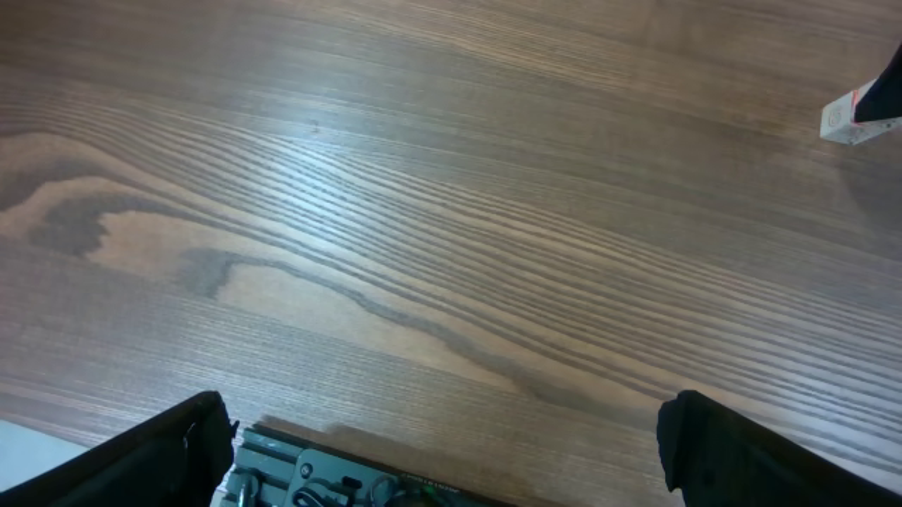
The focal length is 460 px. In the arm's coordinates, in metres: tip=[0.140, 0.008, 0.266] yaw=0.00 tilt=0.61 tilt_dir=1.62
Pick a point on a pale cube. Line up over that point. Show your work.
Pale cube: at (836, 119)
Spot straight below the gripper: (464, 349)
Gap right in the image ≈ 0.301 m
Gap up in the image ≈ 0.188 m
Image right, in the arm's axes = (cos(yaw), sin(yaw)) = (cos(0.00), sin(0.00)) = (1.000, 0.000)
Image up, in the arm's axes = (-sin(yaw), cos(yaw)) = (0.000, 1.000)
Move = gap right × image right + gap up × image up = 0.301 × (1.000, 0.000) + 0.188 × (0.000, 1.000) = (0.301, 0.188) m
Target = tip + move = (0.140, 0.008) + (0.301, 0.188) = (0.441, 0.196) m
Distance to move = √(0.301² + 0.188²) = 0.355 m
Already lined up (within 0.02 m)? 0.355 ≥ 0.02, so no
